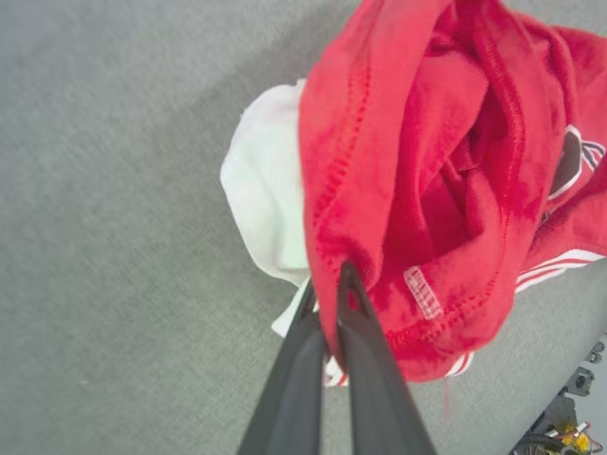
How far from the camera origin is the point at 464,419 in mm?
217

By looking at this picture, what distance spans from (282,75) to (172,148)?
0.235 ft

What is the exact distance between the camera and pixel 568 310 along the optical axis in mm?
237

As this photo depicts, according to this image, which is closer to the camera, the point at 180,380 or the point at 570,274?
the point at 180,380

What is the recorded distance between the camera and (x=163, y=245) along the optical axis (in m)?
0.166

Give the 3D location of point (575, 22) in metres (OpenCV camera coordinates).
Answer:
(0.219, -0.167, 0.210)

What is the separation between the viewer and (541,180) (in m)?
0.131

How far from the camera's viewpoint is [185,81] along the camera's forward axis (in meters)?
0.166

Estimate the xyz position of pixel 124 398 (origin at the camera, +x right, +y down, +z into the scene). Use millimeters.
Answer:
(-91, 88, 167)

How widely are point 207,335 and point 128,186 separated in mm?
87

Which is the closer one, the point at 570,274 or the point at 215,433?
the point at 215,433

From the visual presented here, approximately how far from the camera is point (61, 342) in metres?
0.162

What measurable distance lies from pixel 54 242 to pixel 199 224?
0.068 metres

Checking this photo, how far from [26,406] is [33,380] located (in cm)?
1.4

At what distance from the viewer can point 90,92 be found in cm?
16.2

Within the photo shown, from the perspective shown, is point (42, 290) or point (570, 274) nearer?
point (42, 290)

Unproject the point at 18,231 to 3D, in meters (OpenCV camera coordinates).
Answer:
(-0.137, 0.002, 0.158)

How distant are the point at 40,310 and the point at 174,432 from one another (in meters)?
0.092

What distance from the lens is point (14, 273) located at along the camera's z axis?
0.158 meters

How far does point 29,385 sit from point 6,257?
6.4 centimetres

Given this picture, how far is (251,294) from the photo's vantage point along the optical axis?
17.4 cm
